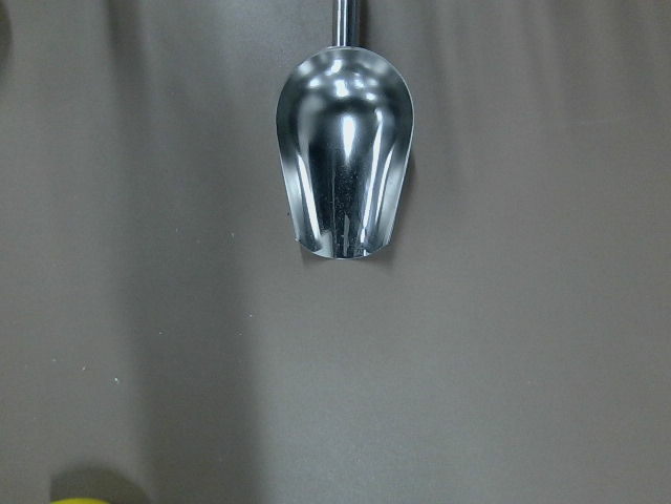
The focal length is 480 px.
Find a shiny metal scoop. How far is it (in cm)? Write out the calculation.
Pixel: (346, 102)
Endpoints: (277, 129), (412, 129)
Size in the image = 412 - 277 = 135 px
Physical size ~ 9.4 cm
Distance = focal length * physical size / size in the image = 480 * 9.4 / 135 = 33.4 cm
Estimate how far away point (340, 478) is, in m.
0.37
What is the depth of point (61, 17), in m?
0.38
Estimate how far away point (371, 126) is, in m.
0.34
